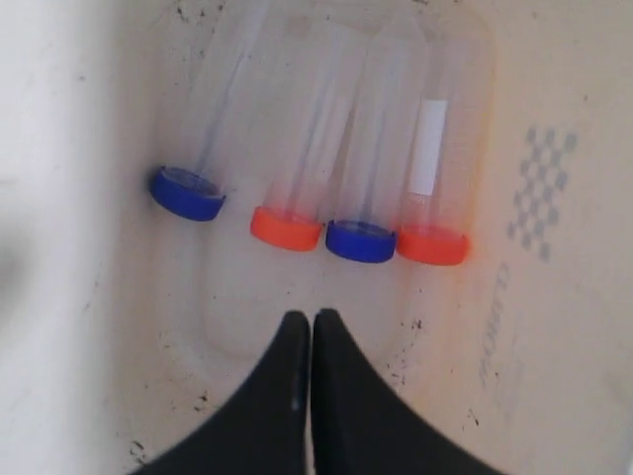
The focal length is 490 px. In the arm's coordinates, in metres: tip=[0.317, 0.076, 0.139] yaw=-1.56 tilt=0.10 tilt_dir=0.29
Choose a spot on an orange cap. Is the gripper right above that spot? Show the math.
Orange cap: at (293, 233)
Spot straight below the gripper: (317, 217)
Error right in the picture ≈ -0.011 m
Error up in the picture ≈ -0.004 m
Picture right, in the arm's axes = (cos(yaw), sin(yaw)) = (cos(-1.56), sin(-1.56)) = (0.011, -1.000)
Picture up, in the arm's axes = (-sin(yaw), cos(yaw)) = (1.000, 0.011)
Move = error right × picture right + error up × picture up = -0.011 × (0.011, -1.000) + (-0.004) × (1.000, 0.011) = (-0.004, 0.011) m
Target = tip + move = (0.317, 0.076) + (-0.004, 0.011) = (0.313, 0.087) m
Length of the move = √((-0.004)² + 0.011²) = 0.012 m
Lined up (within 0.02 m)? 0.012 < 0.02, so yes
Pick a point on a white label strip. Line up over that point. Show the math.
White label strip: at (427, 147)
Spot straight below the gripper: (317, 217)
Error right in the picture ≈ 0.054 m
Error up in the picture ≈ 0.033 m
Picture right, in the arm's axes = (cos(yaw), sin(yaw)) = (cos(-1.56), sin(-1.56)) = (0.011, -1.000)
Picture up, in the arm's axes = (-sin(yaw), cos(yaw)) = (1.000, 0.011)
Move = error right × picture right + error up × picture up = 0.054 × (0.011, -1.000) + 0.033 × (1.000, 0.011) = (0.034, -0.054) m
Target = tip + move = (0.317, 0.076) + (0.034, -0.054) = (0.351, 0.022) m
Length of the move = √(0.034² + (-0.054)²) = 0.064 m
Lined up before the move (within 0.02 m)? 0.064 ≥ 0.02, so no
